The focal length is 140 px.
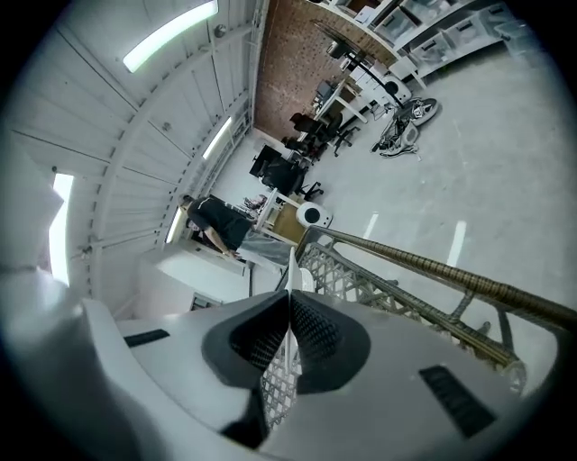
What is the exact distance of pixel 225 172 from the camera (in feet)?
14.320

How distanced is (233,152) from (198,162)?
1865mm

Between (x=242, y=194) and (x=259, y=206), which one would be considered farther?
(x=242, y=194)

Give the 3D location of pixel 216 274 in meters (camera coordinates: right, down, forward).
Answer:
(-2.099, 1.356, 3.415)

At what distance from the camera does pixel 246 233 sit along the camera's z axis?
1.280 m

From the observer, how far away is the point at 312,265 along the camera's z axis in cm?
37.4

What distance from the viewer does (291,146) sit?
3.472m

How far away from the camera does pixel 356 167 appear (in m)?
1.664

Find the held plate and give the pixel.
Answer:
(290,270)

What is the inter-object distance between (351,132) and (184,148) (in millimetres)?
3527

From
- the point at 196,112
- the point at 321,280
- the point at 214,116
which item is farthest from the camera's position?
the point at 214,116

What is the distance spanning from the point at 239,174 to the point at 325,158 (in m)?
3.045

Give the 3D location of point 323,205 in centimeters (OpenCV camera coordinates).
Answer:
(48.6, -31.3, 207.4)

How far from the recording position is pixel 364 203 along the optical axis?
1.267 m

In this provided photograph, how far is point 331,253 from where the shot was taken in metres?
0.324

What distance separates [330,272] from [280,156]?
204.73 inches

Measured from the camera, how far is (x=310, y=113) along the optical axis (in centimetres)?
295.7

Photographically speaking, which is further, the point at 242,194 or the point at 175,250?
the point at 242,194
